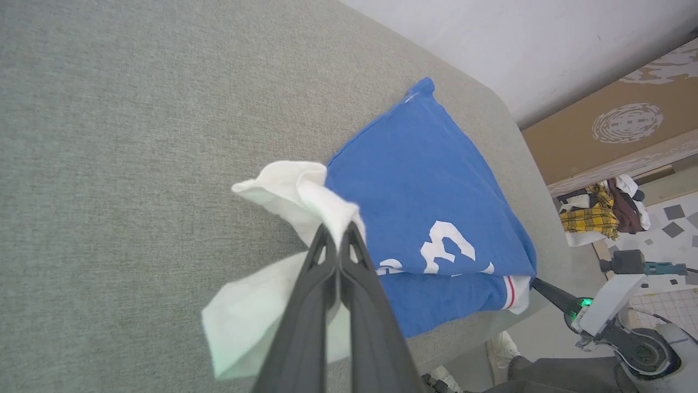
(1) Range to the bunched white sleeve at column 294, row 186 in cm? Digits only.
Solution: 11
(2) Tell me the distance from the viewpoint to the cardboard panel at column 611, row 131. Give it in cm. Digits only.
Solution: 86
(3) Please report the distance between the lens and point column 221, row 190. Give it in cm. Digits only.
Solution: 18
